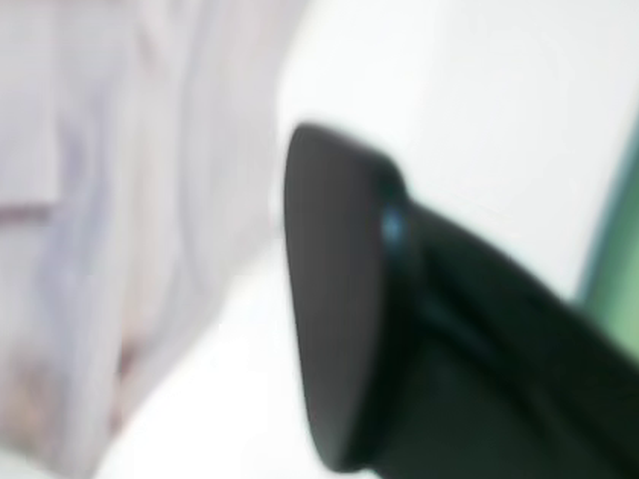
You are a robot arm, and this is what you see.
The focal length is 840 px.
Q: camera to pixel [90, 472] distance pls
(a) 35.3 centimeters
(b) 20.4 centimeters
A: b
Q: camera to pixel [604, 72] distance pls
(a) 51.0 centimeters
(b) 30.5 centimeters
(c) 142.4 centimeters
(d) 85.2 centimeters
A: b
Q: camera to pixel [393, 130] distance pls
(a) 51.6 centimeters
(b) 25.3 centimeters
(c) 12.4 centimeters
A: b
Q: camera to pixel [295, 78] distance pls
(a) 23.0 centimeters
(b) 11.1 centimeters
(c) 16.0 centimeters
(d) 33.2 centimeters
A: a
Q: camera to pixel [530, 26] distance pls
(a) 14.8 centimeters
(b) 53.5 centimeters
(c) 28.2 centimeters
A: c
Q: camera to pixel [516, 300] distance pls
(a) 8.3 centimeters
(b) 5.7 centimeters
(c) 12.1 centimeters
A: a
